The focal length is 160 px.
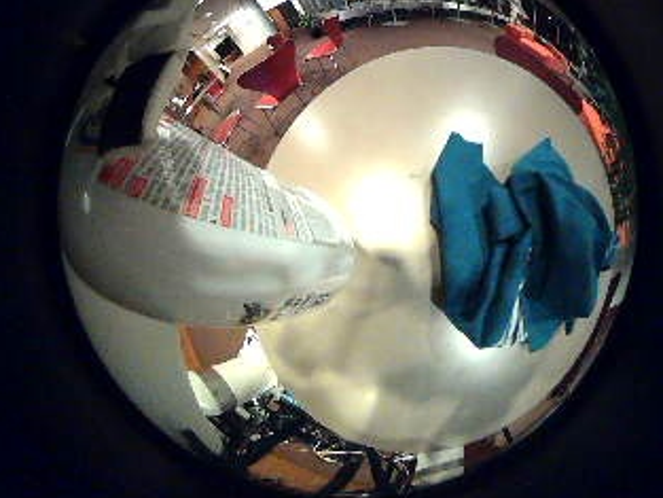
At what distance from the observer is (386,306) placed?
7.19 inches

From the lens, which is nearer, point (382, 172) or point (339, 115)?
point (382, 172)

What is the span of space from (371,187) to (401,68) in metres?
0.326

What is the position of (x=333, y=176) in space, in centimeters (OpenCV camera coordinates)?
(0.2, -10.8, 22.5)

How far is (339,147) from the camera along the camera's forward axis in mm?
226

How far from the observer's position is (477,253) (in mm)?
123

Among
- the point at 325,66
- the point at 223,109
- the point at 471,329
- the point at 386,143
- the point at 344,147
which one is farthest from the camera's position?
the point at 223,109

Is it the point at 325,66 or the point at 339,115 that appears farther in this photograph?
the point at 325,66

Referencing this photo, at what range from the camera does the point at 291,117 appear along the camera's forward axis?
4.562ft

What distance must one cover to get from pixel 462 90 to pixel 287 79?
1.184 m

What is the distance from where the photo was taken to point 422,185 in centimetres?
17.1

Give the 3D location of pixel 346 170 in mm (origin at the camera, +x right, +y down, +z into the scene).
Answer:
(21, -115, 217)

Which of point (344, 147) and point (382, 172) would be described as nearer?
point (382, 172)

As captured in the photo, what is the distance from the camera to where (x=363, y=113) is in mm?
213

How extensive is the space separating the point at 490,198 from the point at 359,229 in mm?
155

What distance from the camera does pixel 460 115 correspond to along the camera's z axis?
0.142 metres

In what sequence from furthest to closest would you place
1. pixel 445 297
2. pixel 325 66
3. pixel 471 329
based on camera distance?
pixel 325 66 → pixel 445 297 → pixel 471 329

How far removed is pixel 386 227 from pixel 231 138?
110.14 inches

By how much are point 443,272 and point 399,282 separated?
5.1 centimetres

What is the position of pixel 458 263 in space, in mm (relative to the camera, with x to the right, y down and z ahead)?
(123, 22, 131)

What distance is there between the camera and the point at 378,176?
196 millimetres

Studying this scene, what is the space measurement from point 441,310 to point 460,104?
32.1cm

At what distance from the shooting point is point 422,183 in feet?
0.561
